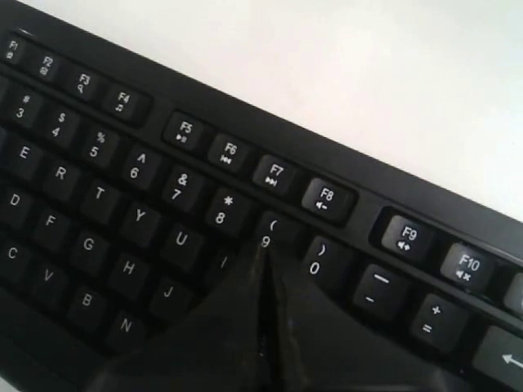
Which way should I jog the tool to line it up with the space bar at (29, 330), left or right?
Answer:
Left
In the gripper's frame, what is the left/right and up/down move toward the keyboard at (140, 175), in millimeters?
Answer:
47 millimeters to the left; 21 millimeters up
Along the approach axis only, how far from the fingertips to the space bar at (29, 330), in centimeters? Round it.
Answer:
3 centimeters
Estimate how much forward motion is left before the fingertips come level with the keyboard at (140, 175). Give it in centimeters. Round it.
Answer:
5 centimeters
